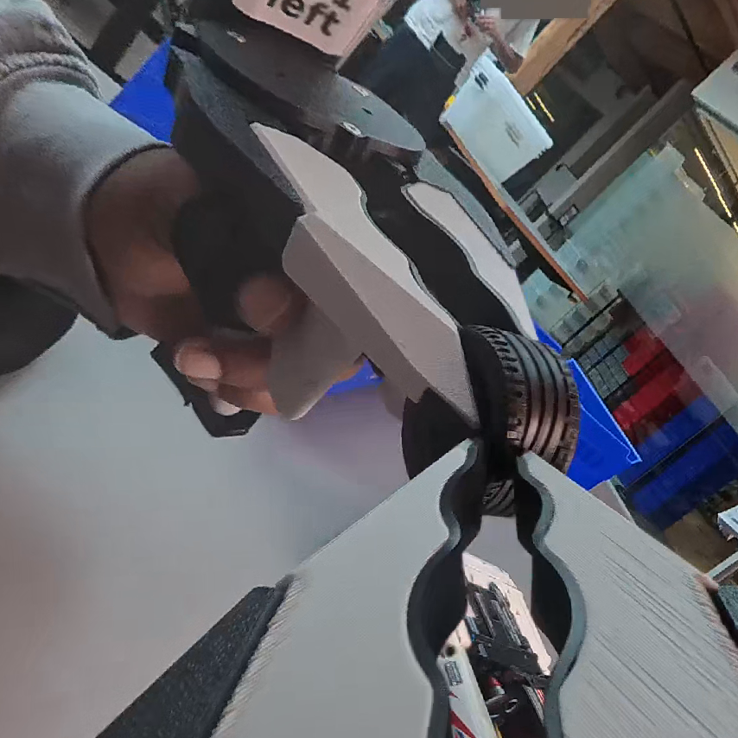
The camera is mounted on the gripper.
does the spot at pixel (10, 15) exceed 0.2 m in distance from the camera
yes
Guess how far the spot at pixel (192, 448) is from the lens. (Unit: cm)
37.7 cm
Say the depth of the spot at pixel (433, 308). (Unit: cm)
16.7 cm
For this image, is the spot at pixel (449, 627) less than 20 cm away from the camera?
yes
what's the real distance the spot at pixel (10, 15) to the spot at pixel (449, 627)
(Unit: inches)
10.4 in
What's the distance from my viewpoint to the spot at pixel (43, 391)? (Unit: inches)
13.2 in
